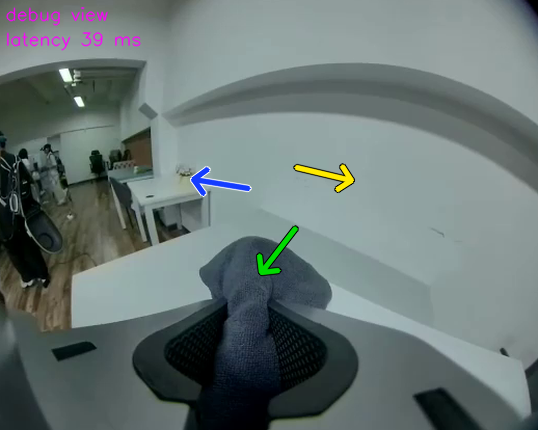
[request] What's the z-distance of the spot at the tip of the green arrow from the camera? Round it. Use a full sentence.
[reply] In camera coordinates, the spot at the tip of the green arrow has a depth of 0.1 m.
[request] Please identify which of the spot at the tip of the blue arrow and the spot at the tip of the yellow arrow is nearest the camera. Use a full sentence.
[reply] Comparing the spot at the tip of the blue arrow with the spot at the tip of the yellow arrow, the nearer to the camera is the spot at the tip of the yellow arrow.
